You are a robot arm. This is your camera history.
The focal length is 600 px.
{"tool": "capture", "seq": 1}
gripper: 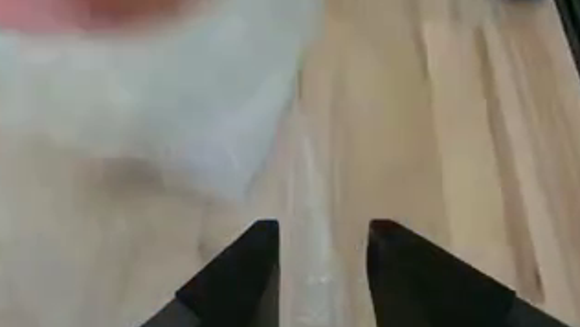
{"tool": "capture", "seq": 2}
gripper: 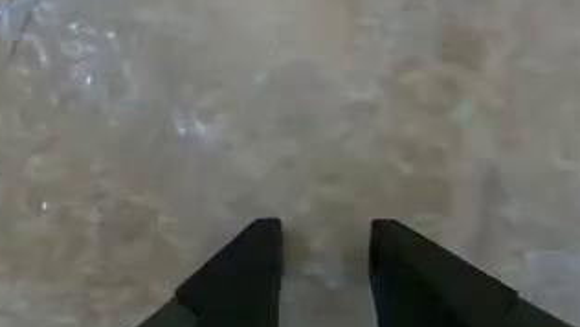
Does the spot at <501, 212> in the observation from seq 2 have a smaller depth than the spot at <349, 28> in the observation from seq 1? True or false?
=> True.
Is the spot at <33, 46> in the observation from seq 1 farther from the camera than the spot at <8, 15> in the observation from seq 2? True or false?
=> True.
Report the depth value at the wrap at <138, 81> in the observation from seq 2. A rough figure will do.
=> Roughly 11 cm.
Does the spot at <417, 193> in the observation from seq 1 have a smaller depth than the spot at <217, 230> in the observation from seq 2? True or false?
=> False.
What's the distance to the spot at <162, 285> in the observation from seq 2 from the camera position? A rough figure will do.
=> Roughly 11 cm.
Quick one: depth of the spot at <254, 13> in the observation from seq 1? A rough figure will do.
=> Roughly 42 cm.
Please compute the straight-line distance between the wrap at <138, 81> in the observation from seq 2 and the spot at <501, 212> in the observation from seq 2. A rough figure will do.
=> Roughly 8 cm.
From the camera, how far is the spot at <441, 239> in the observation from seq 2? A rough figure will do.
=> Roughly 12 cm.
